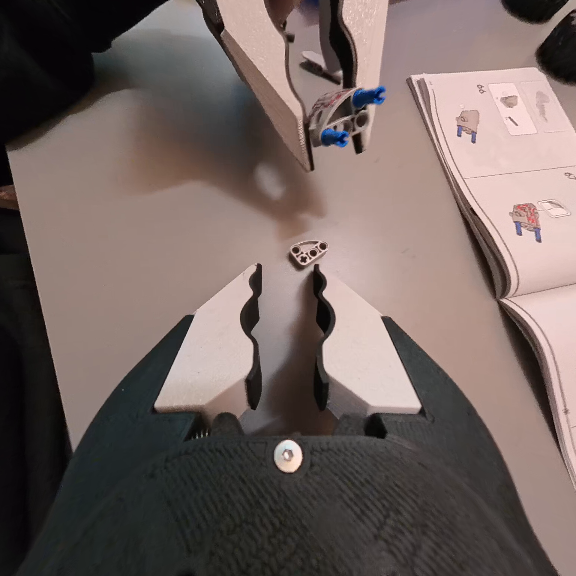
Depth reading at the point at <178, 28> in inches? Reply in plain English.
Relative to the camera, the point at <178, 28> sits at a depth of 7.9 in.

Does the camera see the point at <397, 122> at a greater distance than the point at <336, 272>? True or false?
true

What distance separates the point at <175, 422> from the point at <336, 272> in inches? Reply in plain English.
Measured in 3D, the distance from the point at <175, 422> to the point at <336, 272> is 4.9 in.

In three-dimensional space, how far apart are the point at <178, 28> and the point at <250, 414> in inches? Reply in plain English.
The distance separating the point at <178, 28> and the point at <250, 414> is roughly 11.9 in.

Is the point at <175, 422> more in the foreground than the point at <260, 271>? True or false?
true

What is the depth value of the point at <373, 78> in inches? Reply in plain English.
The point at <373, 78> appears at a camera distance of 4.3 in.

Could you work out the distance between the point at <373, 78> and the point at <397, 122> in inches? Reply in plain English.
Straight-line distance, the point at <373, 78> to the point at <397, 122>: 4.2 in.

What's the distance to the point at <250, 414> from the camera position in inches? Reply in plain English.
The point at <250, 414> lies at roughly 5.3 in from the camera.

